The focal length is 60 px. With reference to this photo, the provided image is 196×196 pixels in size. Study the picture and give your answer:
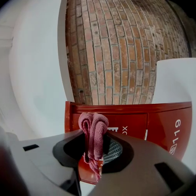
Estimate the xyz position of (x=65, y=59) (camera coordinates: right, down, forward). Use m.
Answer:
(-0.227, -0.279, 0.331)

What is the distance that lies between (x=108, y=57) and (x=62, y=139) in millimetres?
474

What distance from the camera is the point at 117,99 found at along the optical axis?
1.526 feet

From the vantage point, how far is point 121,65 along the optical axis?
37.3 cm

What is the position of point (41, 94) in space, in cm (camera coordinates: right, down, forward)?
(-50.1, -3.8, 38.9)

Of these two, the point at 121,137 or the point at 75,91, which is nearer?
the point at 121,137

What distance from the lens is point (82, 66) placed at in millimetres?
408

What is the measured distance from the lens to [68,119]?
13.2 cm

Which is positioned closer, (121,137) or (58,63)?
(121,137)

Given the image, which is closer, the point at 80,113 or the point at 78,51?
the point at 80,113

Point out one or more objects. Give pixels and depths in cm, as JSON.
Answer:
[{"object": "red box", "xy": [146, 123], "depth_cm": 11.2}, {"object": "pink cloth", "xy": [93, 134], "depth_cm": 7.6}]

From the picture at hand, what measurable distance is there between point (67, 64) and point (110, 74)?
0.331 metres

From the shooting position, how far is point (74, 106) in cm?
14.8

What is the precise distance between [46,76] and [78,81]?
10.01 inches

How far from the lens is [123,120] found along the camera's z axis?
12.2 cm

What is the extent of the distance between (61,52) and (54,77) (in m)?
0.172

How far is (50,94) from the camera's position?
376 millimetres

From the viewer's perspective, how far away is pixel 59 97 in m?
0.370
